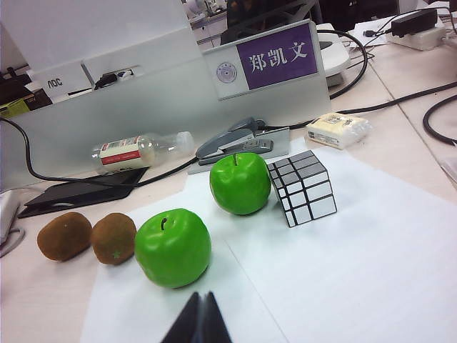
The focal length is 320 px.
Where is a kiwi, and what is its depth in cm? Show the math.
Location: (113, 234)
Opposite edges: (110, 263), (116, 213)
Span in the image = √((116 − 110)² + (263 − 213)²) = 50 px
Real span ≈ 6.4 cm
Depth = focal length × real span / span in the image = 320 × 6.4 / 50 = 41.0 cm
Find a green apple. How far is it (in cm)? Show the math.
Location: (173, 241)
Opposite edges: (157, 214), (191, 282)
Span in the image = √((191 − 157)² + (282 − 214)²) = 76 px
Real span ≈ 8.0 cm
Depth = focal length × real span / span in the image = 320 × 8.0 / 76 = 33.7 cm
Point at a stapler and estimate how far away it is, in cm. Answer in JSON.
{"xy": [238, 138], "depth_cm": 54.8}
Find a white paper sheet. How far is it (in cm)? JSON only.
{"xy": [365, 273], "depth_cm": 29.5}
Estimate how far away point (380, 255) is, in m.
0.306
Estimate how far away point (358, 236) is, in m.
0.333
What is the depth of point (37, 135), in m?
0.720
